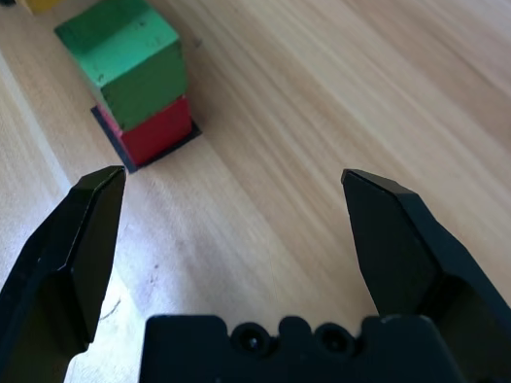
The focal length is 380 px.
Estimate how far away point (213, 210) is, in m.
0.21
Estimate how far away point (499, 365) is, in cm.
6.7
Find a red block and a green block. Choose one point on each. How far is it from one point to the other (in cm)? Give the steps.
Red block: pixel (169, 125), depth ≈ 20.6 cm
Green block: pixel (125, 48), depth ≈ 15.9 cm
Offset across the image ≈ 3.1 cm
Depth offset = 20.6 - 15.9 = 4.7 cm
Straight-line distance = √(offset across the image² + depth offset²) = √(3.1² + 4.7²) = 5.6 cm
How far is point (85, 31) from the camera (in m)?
0.17
